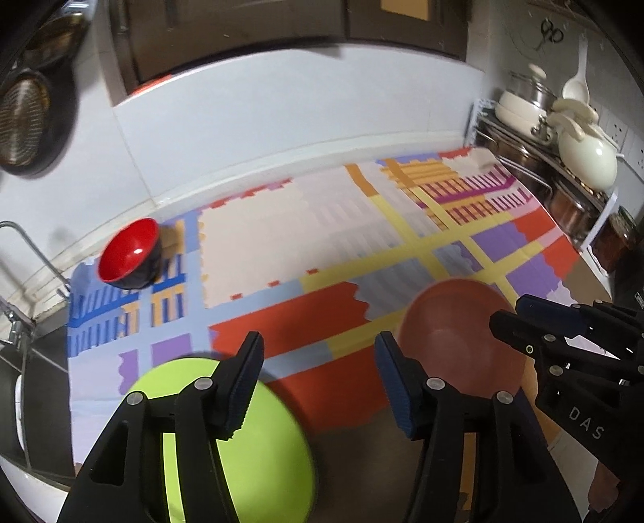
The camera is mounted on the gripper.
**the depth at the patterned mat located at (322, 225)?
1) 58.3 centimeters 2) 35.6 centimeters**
2

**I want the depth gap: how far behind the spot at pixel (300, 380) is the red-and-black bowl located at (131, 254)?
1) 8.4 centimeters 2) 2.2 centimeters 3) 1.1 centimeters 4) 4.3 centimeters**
1

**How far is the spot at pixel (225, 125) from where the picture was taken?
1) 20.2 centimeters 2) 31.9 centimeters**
2

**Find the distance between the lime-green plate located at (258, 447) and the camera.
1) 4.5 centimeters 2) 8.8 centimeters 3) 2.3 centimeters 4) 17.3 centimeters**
4

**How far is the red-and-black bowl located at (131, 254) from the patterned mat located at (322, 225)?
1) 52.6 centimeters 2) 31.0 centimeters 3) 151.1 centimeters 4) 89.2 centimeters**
2

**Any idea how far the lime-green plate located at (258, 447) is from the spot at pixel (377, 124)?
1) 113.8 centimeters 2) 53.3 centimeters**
2

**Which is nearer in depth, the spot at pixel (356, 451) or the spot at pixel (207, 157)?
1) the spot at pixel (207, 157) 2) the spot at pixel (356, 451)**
2

